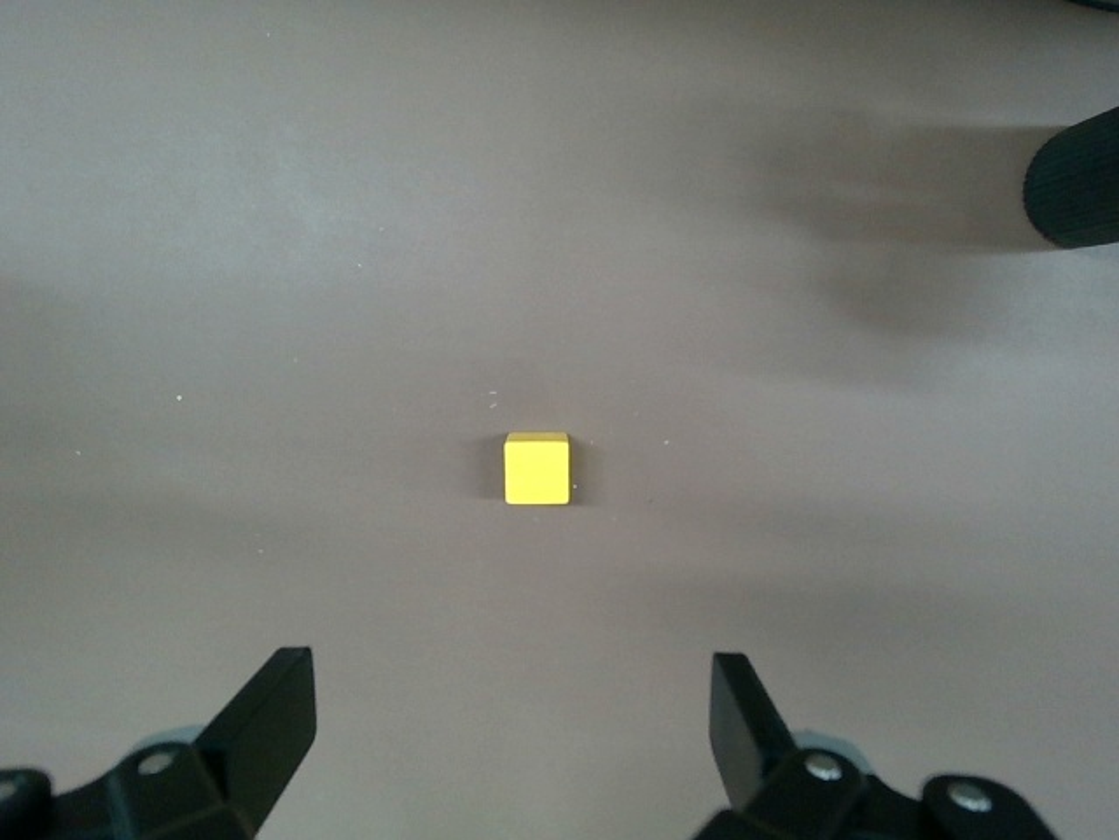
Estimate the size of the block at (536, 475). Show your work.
Real size ≈ 5.6 cm
Edges: (536, 433), (536, 504)
Apparent size = 504 − 433 = 71 px
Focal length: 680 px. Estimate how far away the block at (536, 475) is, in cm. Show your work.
Depth = focal length × real size / apparent size = 680 × 5.6 / 71 = 53.6 cm
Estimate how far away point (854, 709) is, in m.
0.61
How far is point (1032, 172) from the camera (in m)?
0.53
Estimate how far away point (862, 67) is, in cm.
52.6
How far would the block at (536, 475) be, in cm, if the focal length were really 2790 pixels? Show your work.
Depth = focal length × real size / apparent size = 2790 × 5.6 / 71 = 220.1 cm
